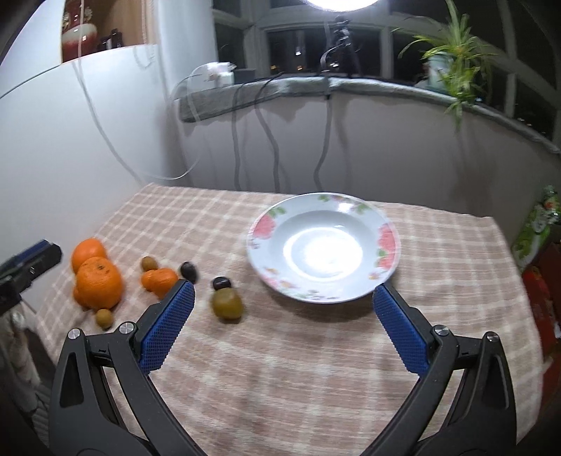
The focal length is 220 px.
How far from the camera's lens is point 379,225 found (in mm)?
260

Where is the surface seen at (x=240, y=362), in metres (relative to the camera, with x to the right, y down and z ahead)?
(-0.039, 0.130, 0.167)

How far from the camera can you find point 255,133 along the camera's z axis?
0.52 m

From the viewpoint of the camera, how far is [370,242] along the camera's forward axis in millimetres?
253

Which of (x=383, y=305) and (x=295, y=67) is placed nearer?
(x=383, y=305)

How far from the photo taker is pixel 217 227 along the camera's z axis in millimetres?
329

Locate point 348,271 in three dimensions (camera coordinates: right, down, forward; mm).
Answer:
(76, 57, 235)

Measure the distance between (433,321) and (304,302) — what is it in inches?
5.79

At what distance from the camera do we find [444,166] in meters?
0.41

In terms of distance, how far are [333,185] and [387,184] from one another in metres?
0.14

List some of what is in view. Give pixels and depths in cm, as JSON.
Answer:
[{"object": "greenish round fruit", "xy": [227, 304], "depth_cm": 19.5}, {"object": "empty white floral plate", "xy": [322, 247], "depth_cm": 27.1}]

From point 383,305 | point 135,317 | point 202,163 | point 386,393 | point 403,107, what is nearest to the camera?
point 383,305

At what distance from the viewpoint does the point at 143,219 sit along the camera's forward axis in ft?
1.21

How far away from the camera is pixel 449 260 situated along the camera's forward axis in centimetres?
23.0

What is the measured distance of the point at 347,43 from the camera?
366 mm

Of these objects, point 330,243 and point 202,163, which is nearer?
point 330,243

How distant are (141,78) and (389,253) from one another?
66.8 centimetres

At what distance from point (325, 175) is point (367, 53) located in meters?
0.92
